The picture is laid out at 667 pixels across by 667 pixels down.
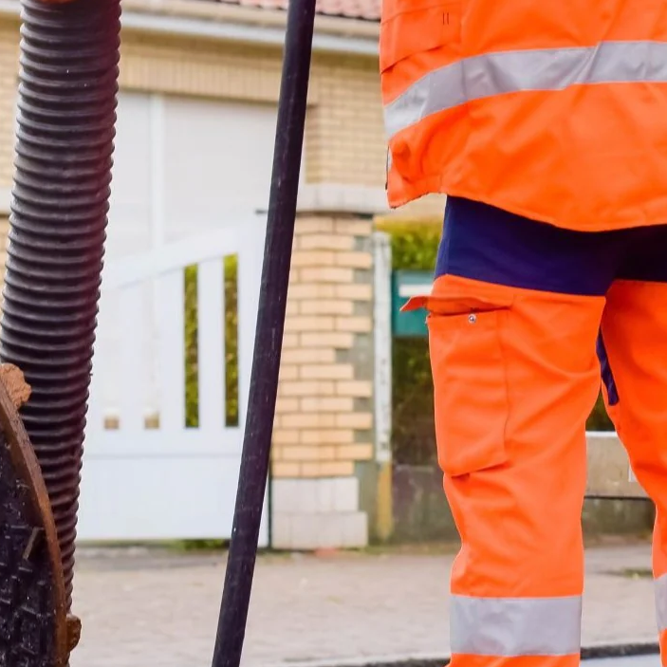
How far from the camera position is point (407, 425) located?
1306 centimetres

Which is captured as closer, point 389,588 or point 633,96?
point 633,96

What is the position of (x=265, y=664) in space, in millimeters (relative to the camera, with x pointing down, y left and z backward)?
(1052, 217, -7976)

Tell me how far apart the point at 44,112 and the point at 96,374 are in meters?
9.83

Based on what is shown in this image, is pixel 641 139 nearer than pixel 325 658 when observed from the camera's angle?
Yes

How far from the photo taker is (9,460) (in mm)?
3204

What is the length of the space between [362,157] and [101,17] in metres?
17.0

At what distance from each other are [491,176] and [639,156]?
204 mm

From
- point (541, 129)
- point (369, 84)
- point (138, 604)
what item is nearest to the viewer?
point (541, 129)

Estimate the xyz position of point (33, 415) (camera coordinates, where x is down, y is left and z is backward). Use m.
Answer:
(0.12, 0.43, -3.61)

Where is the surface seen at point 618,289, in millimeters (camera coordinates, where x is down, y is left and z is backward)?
(-64, -420, -3744)

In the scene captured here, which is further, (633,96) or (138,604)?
(138,604)

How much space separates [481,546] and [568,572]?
0.14m

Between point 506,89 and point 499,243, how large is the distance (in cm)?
21

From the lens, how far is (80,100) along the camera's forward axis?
3.53 metres

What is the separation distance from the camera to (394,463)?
12984mm

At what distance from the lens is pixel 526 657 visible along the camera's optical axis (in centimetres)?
352

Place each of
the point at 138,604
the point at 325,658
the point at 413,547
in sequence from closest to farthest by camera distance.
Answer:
the point at 325,658, the point at 138,604, the point at 413,547

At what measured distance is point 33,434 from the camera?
3.61 metres

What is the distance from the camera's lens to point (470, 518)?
3549mm

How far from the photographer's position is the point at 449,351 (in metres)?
3.60

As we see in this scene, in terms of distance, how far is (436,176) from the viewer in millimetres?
3640

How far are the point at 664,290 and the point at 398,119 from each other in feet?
1.52
